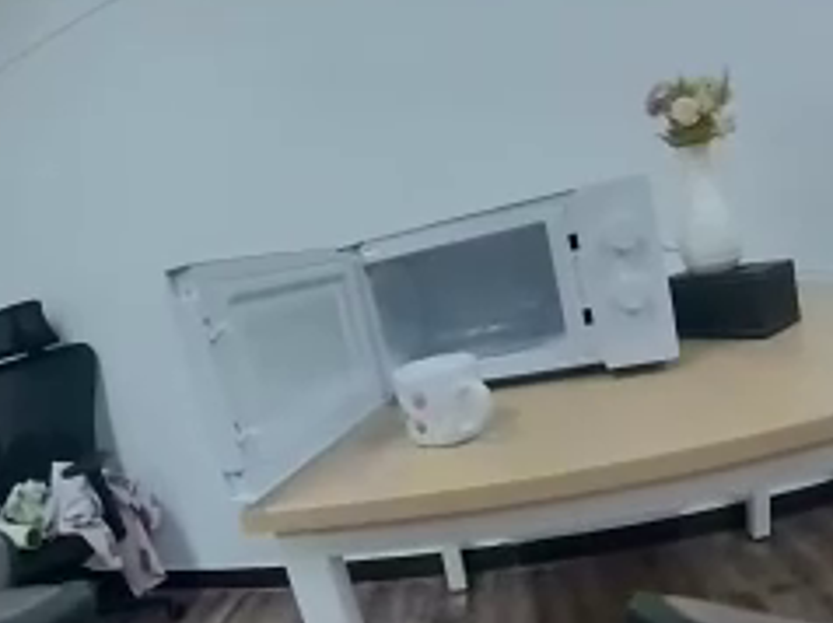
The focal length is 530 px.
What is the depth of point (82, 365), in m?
1.789
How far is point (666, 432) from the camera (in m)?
0.466
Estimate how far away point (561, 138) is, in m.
1.352
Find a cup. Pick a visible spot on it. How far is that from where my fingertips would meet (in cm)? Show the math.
Where the fingertips would meet: pixel (322, 586), depth ≈ 10.7 cm
Cup: pixel (442, 397), depth ≈ 57.1 cm
Ahead = object depth − fingertip depth = 57.1 − 10.7 = 46.4 cm
Right of the fingertips ≈ 10.3 cm
Down from the fingertips ≈ 1.1 cm
Straight-line distance = √(ahead² + right² + down²) = √(46.4² + 10.3² + 1.1²) = 47.5 cm
